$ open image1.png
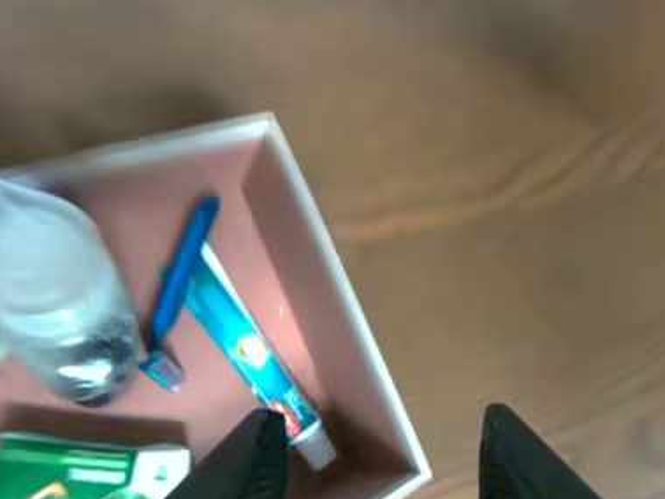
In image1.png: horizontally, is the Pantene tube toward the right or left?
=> left
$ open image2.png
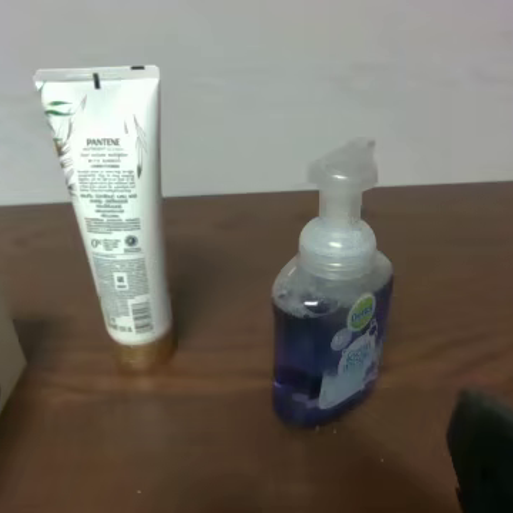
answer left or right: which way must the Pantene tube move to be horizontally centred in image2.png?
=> right
